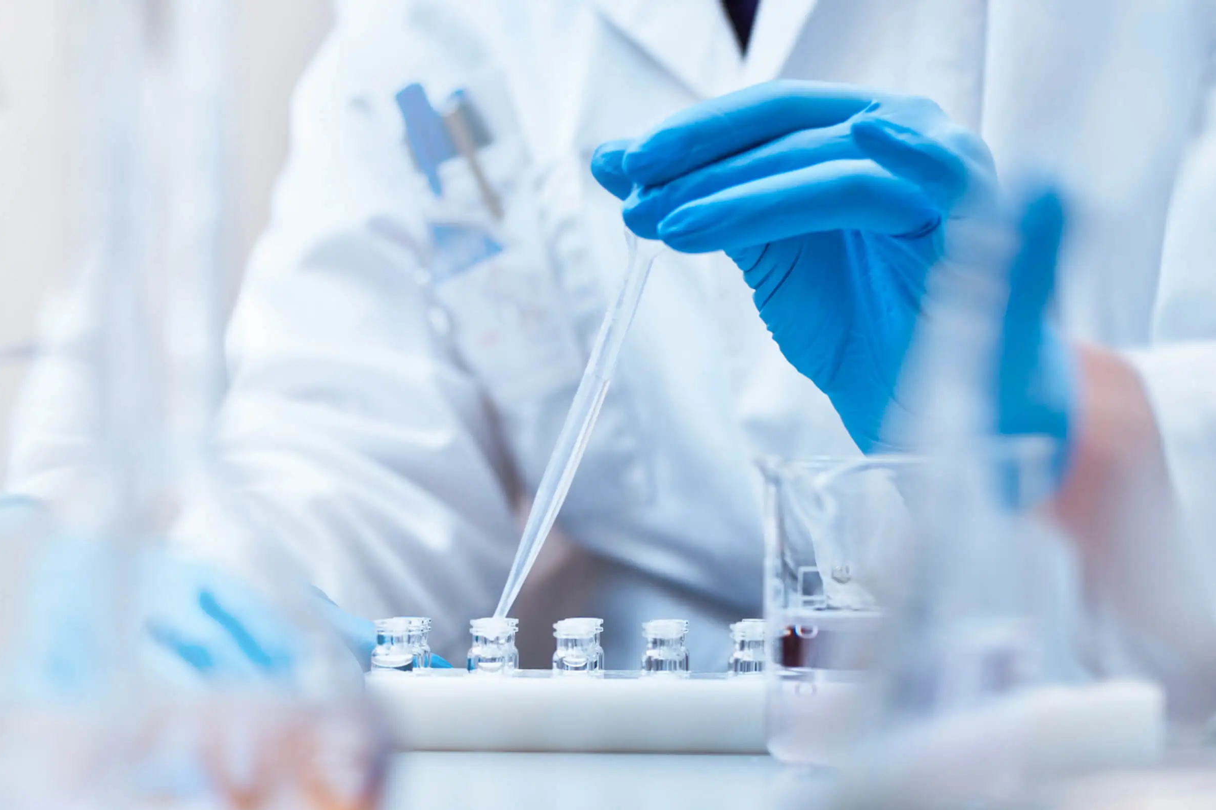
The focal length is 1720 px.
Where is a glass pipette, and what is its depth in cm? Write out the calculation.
Position in the image: (579, 416)
Endpoints: (501, 616), (649, 240)
Apparent size = √((649 - 501)² + (616 - 240)²) = 404 px
Physical size ≈ 15.9 cm
Depth = focal length · physical size / apparent size = 1720 · 15.9 / 404 = 67.7 cm
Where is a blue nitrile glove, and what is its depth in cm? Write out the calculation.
Position in the image: (828, 227)
Endpoints: (677, 115), (1068, 411)
Apparent size = √((1068 - 677)² + (411 - 115)²) = 490 px
Physical size ≈ 18.8 cm
Depth = focal length · physical size / apparent size = 1720 · 18.8 / 490 = 66.0 cm
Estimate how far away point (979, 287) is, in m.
0.333
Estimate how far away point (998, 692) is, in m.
0.331
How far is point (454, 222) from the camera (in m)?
0.971
